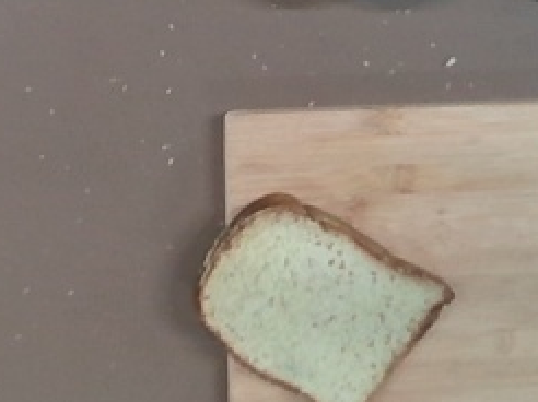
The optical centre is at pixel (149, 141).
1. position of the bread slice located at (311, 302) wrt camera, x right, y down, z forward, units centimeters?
(10.0, 10.0, 52.6)
